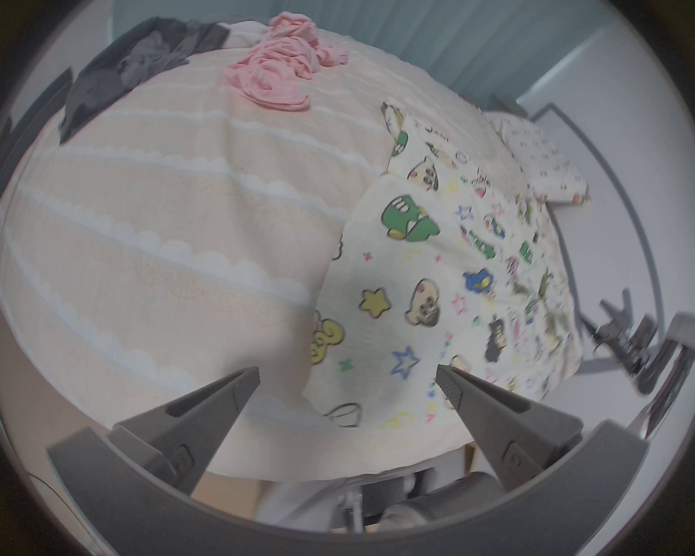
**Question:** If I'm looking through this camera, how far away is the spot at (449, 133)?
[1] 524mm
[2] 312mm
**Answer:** 2

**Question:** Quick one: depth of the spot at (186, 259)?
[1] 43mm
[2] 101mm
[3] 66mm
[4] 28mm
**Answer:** 2

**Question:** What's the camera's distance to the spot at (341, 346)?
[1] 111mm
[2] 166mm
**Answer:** 1

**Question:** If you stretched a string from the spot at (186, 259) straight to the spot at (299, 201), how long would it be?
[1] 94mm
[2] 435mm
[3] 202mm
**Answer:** 1

